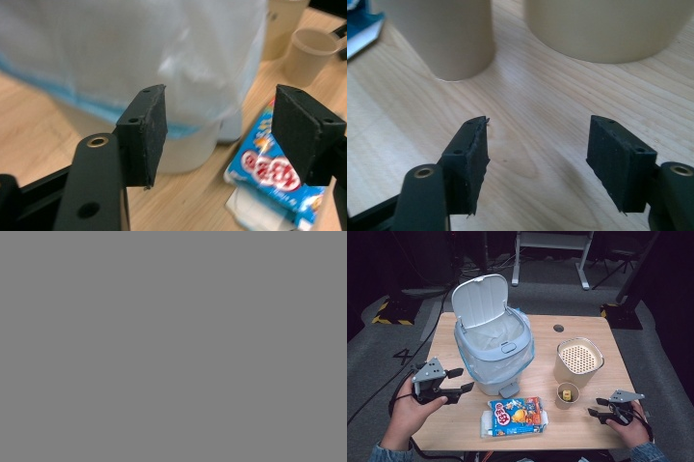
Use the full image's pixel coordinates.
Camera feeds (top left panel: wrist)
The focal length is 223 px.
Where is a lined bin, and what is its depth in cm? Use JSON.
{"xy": [141, 47], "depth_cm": 12.0}
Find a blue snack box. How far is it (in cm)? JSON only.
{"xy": [273, 174], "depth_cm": 26.7}
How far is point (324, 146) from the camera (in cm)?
7.9
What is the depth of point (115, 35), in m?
0.116
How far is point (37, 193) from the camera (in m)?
0.065
